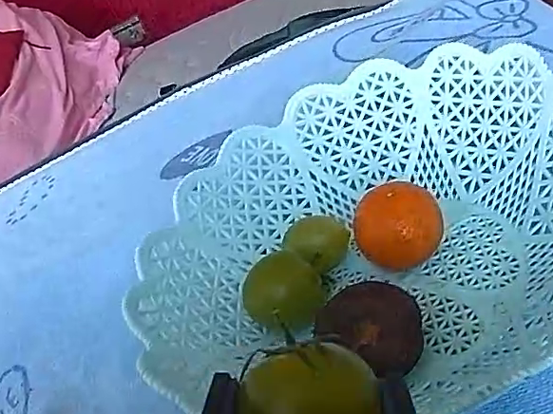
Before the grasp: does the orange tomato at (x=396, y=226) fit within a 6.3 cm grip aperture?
Yep
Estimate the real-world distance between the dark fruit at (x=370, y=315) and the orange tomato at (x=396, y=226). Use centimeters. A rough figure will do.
5 cm
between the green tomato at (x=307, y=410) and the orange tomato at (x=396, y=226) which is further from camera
The orange tomato
